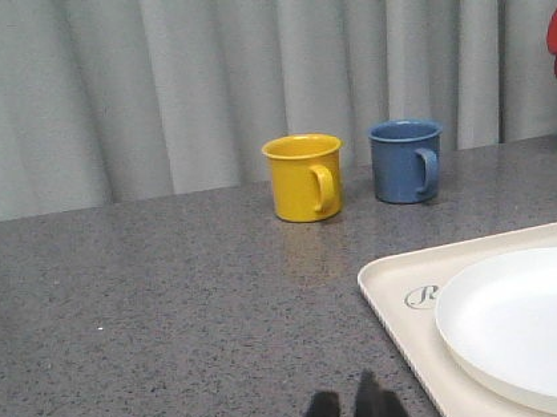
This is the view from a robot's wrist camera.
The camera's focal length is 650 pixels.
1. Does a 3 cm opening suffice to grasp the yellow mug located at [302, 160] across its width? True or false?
false
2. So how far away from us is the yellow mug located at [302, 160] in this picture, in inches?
around 23.6 in
